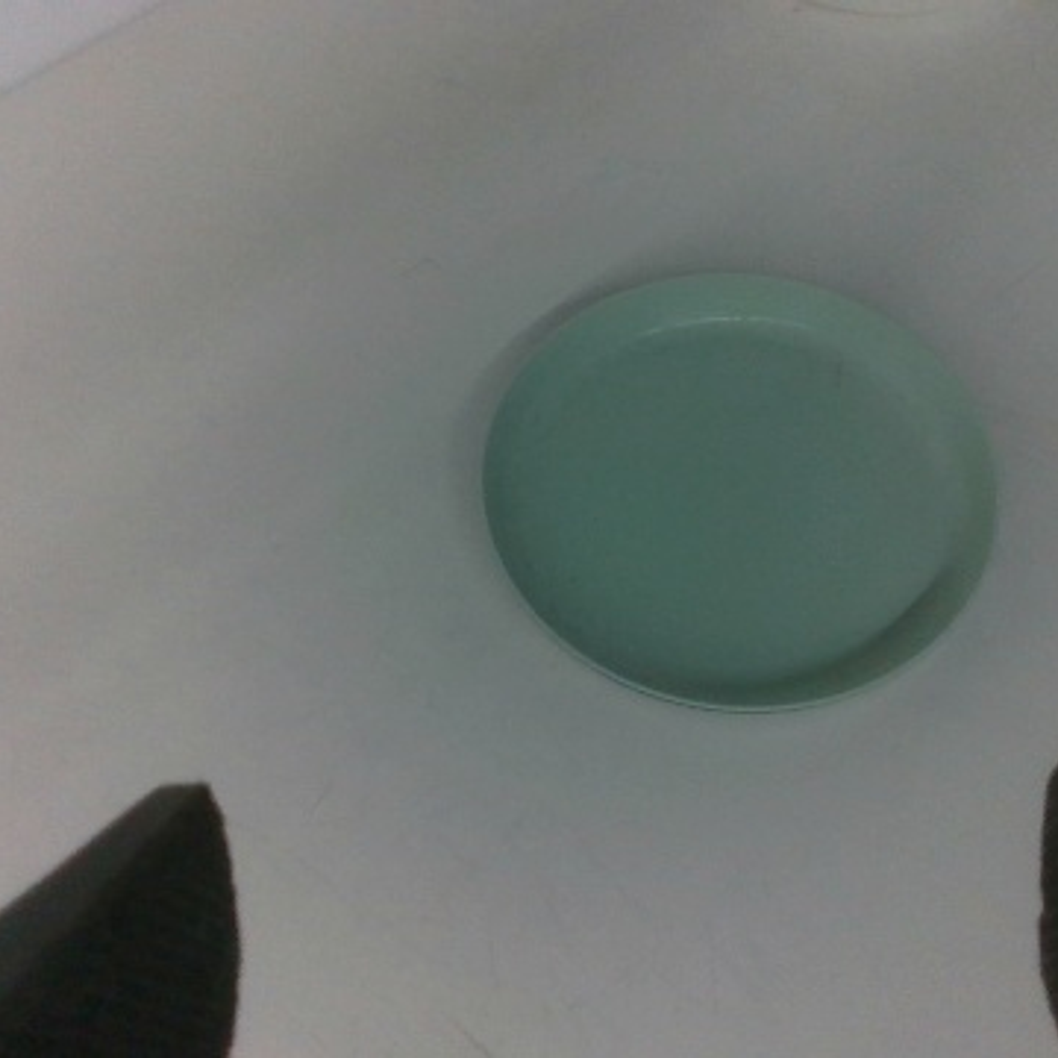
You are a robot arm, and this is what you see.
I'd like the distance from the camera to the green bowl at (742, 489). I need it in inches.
19.7 inches
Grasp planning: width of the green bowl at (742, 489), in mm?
187 millimetres
